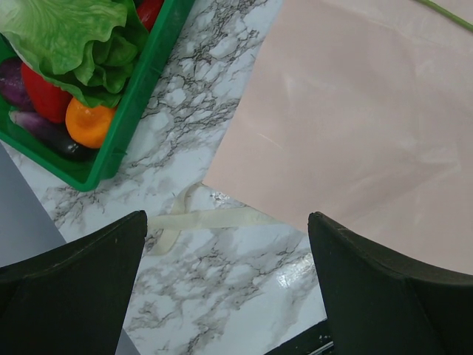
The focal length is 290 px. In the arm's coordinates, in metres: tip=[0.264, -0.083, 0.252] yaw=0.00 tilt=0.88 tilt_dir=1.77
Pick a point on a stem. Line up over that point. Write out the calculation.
Stem: at (462, 24)
Where the gripper would land: (276, 192)
Offset right in the image ≈ 0.207 m
Offset up in the image ≈ 0.188 m
Image right, in the arm's axes = (cos(yaw), sin(yaw)) = (cos(0.00), sin(0.00)) = (1.000, 0.000)
Image up, in the arm's axes = (-sin(yaw), cos(yaw)) = (0.000, 1.000)
Move = offset right × image right + offset up × image up = 0.207 × (1.000, 0.000) + 0.188 × (0.000, 1.000) = (0.207, 0.188) m
Target = tip + move = (0.264, -0.083) + (0.207, 0.188) = (0.471, 0.105) m
Length of the move = √(0.207² + 0.188²) = 0.280 m
Already lined up (within 0.02 m)? 0.280 ≥ 0.02, so no
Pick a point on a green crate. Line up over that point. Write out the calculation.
Green crate: at (83, 177)
Where the gripper would land: (276, 192)
Offset right in the image ≈ -0.262 m
Offset up in the image ≈ 0.020 m
Image right, in the arm's axes = (cos(yaw), sin(yaw)) = (cos(0.00), sin(0.00)) = (1.000, 0.000)
Image up, in the arm's axes = (-sin(yaw), cos(yaw)) = (0.000, 1.000)
Move = offset right × image right + offset up × image up = -0.262 × (1.000, 0.000) + 0.020 × (0.000, 1.000) = (-0.262, 0.020) m
Target = tip + move = (0.264, -0.083) + (-0.262, 0.020) = (0.002, -0.063) m
Length of the move = √((-0.262)² + 0.020²) = 0.263 m
Already lined up (within 0.02 m)? 0.263 ≥ 0.02, so no
